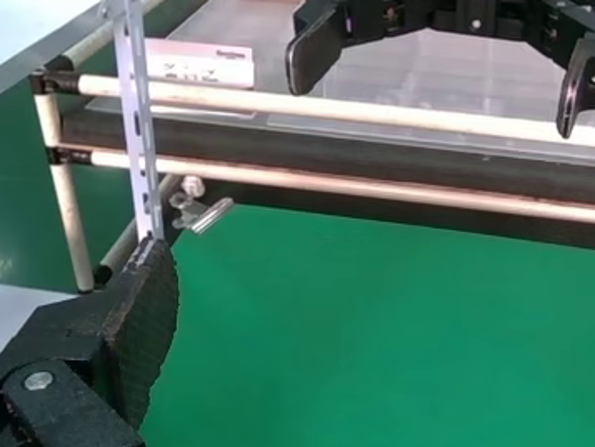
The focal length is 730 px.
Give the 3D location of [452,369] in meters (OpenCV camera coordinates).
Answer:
(0.138, 0.129, 0.631)

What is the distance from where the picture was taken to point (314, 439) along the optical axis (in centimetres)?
57.5

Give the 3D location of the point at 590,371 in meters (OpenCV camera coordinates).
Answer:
(0.262, 0.132, 0.623)

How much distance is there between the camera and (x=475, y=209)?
3.262ft

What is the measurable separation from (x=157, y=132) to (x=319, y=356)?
0.543m

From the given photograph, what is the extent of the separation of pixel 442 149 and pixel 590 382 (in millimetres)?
456

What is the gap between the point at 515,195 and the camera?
965mm

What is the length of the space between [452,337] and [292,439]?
0.605ft

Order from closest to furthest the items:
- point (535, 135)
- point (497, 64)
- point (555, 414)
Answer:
point (555, 414), point (535, 135), point (497, 64)

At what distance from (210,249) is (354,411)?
263mm

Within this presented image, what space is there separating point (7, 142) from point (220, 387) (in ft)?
8.001

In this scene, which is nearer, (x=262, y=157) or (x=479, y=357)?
(x=479, y=357)

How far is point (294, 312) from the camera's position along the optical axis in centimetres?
69.6

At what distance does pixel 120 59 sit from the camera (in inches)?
27.50

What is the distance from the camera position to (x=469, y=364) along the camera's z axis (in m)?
0.636

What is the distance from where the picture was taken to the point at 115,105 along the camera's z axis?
112.2 cm

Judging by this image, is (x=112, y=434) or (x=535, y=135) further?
(x=535, y=135)

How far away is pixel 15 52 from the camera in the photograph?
52.5cm

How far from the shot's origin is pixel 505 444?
1.843ft

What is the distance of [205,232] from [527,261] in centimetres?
35.0

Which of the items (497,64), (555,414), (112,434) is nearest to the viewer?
(112,434)

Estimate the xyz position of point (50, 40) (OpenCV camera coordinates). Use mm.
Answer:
(-181, -135, 559)

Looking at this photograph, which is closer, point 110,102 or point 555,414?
point 555,414
